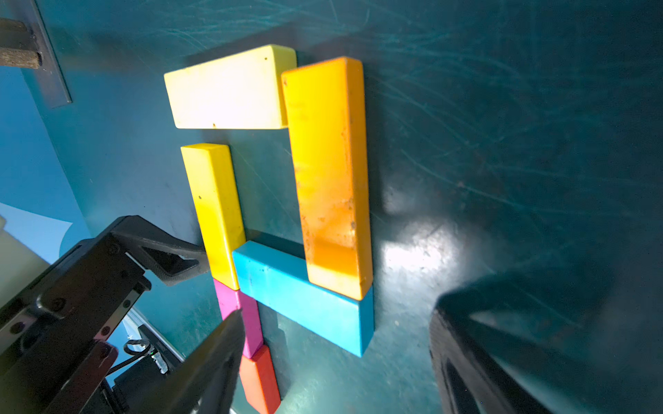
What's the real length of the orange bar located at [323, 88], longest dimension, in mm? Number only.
88

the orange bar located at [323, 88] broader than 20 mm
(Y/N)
Y

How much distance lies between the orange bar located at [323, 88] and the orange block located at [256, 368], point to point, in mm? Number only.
194

